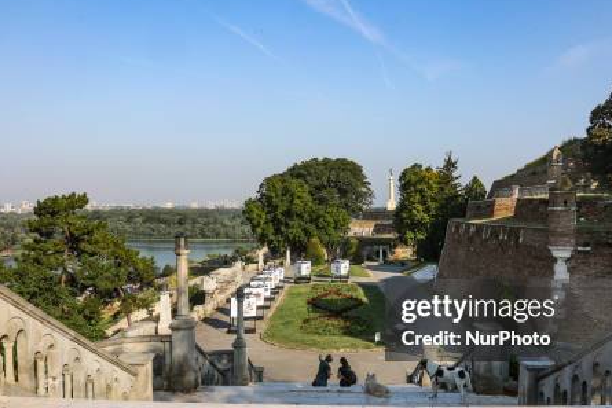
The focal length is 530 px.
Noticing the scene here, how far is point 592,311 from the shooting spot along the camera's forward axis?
55.4 ft

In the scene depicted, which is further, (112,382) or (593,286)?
(593,286)

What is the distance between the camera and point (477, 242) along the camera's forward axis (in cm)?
2655

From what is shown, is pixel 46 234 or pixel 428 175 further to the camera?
pixel 428 175

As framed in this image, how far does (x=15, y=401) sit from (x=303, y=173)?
6475 centimetres

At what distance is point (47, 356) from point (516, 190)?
27501 millimetres

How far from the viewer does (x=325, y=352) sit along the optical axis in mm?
18222

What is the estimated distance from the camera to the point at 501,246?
77.2 ft

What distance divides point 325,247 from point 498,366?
3937 cm

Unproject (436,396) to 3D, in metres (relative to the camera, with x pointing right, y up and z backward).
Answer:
(2.37, -3.50, -9.38)

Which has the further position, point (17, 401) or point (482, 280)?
point (482, 280)

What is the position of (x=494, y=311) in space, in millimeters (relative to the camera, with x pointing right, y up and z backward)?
(6758, -3853, -18632)

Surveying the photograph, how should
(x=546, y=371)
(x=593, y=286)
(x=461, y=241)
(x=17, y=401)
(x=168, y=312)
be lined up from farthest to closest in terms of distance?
(x=461, y=241)
(x=593, y=286)
(x=168, y=312)
(x=546, y=371)
(x=17, y=401)

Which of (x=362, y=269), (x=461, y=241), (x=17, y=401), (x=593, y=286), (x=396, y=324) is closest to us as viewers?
(x=17, y=401)

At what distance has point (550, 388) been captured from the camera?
6846mm

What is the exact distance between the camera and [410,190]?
49537 millimetres

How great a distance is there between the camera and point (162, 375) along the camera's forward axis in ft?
26.5

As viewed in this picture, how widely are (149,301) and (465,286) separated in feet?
51.5

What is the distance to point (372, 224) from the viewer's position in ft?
224

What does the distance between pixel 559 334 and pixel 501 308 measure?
2.08 meters

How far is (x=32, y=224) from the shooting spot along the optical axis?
21622mm

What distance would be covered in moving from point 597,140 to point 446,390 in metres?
22.0

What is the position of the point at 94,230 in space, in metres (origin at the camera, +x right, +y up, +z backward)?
(-9.15, -1.14, -22.74)
